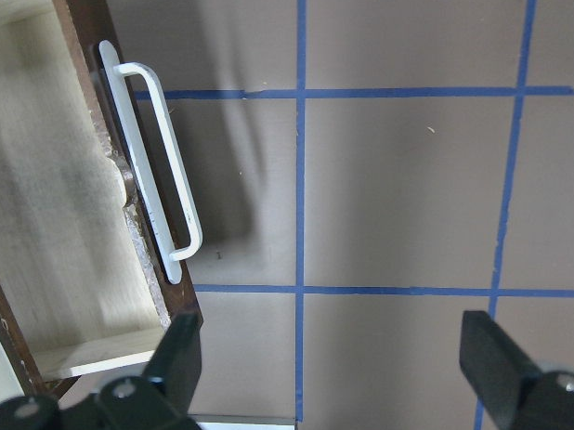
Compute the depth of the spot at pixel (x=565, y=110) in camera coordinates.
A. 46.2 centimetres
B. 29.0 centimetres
A
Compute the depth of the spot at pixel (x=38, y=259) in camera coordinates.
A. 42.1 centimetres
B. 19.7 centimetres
A
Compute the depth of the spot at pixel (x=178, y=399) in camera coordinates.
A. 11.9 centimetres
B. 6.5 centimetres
A
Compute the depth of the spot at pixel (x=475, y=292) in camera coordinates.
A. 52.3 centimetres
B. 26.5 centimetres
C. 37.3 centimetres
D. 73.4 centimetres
A
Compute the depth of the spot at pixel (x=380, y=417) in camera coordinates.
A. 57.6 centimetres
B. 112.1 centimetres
A
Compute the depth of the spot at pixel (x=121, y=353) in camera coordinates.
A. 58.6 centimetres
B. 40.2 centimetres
B
